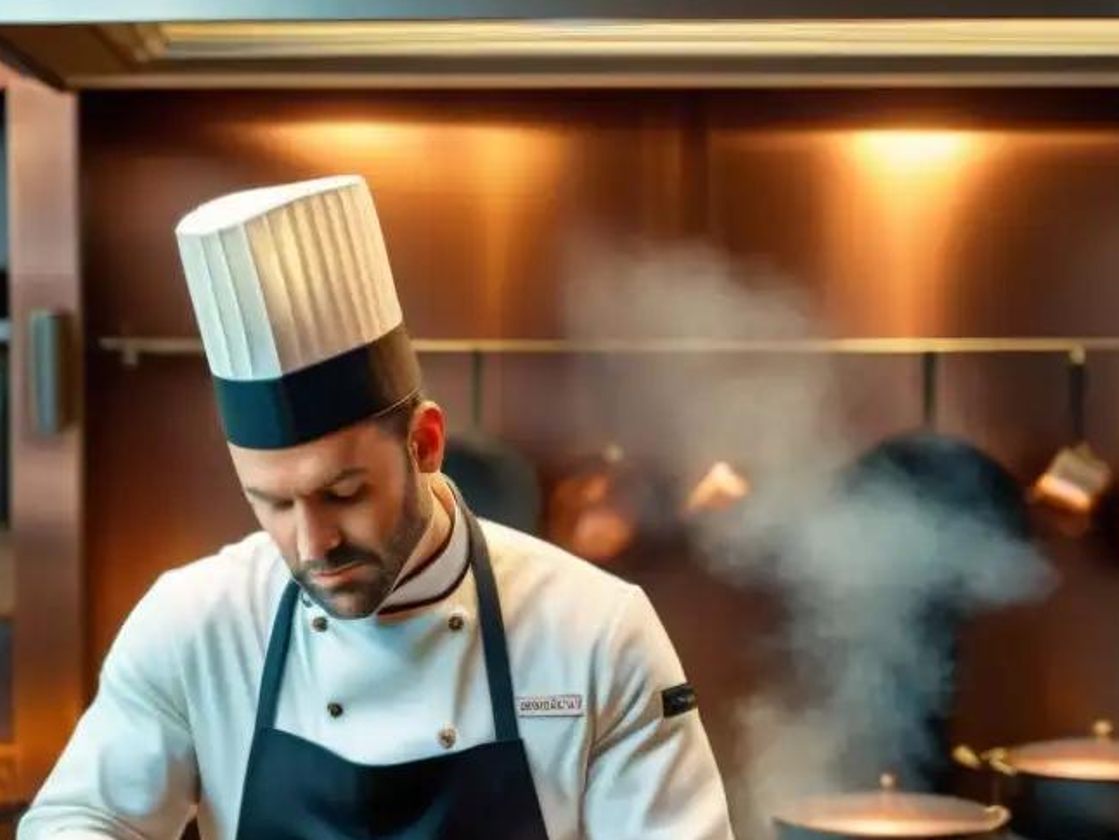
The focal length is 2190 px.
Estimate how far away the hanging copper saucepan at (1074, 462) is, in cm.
397.9
